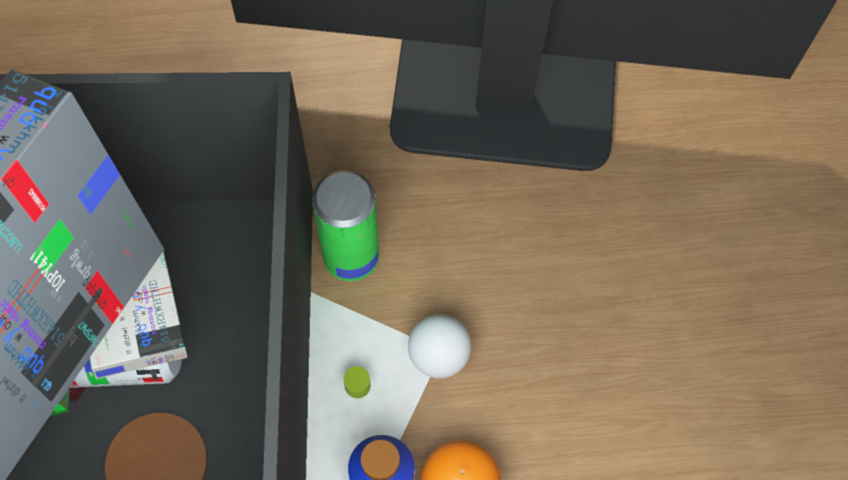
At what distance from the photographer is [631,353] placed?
1008mm

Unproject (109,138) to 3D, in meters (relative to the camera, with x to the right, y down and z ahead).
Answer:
(-0.270, -0.087, 0.943)

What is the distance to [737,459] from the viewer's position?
0.971m

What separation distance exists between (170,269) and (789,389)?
0.580m

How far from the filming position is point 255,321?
1.013 meters

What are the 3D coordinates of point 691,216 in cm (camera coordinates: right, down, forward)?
(25.9, -2.3, 106.3)

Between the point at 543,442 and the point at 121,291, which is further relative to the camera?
the point at 543,442

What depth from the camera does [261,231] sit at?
104.8 cm

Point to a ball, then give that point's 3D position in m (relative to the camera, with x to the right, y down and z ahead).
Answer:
[439,346], at (0.013, 0.092, 0.950)

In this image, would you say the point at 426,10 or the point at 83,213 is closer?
the point at 83,213

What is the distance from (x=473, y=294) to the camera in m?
1.029

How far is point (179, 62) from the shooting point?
1.125 meters

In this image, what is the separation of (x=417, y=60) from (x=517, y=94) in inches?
4.63

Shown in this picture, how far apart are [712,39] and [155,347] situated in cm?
55.6

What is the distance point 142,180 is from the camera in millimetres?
1018

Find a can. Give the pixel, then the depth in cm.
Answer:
[347, 224], 91.2 cm

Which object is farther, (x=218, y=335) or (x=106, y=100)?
(x=218, y=335)

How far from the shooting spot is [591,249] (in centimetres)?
104.9

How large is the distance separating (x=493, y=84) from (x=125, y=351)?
426 mm
